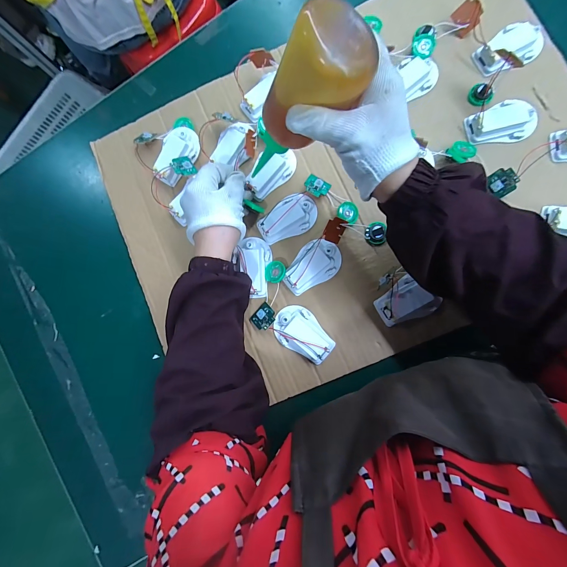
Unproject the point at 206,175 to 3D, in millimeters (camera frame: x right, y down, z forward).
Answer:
(-88, -123, 316)

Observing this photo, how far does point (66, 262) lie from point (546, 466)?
0.582m

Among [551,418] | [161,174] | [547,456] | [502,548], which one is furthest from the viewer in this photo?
[161,174]

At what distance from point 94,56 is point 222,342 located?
1.315 m

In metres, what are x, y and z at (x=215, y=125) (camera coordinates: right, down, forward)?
(-0.096, -0.223, 0.393)

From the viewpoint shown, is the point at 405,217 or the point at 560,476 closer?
the point at 560,476

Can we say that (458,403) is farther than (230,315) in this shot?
No

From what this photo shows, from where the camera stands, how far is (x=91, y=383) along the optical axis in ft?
1.305

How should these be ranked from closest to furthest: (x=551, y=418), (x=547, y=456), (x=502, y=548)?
(x=502, y=548)
(x=547, y=456)
(x=551, y=418)

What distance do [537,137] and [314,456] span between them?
0.442 m

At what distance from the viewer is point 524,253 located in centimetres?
21.9

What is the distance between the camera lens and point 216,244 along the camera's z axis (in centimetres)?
31.1

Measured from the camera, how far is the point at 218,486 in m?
0.247

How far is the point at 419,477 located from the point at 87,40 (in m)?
0.998

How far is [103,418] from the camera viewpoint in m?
0.392

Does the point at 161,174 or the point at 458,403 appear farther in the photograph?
the point at 161,174

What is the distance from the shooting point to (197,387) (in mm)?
291

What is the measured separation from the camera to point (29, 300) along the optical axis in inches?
16.29

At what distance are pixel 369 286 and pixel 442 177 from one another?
0.164 m

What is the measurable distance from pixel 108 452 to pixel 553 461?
47.3 cm

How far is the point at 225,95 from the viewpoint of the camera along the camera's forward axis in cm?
39.8

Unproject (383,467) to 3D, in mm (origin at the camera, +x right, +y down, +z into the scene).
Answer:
(72, 131, 199)

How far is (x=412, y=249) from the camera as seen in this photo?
0.251m
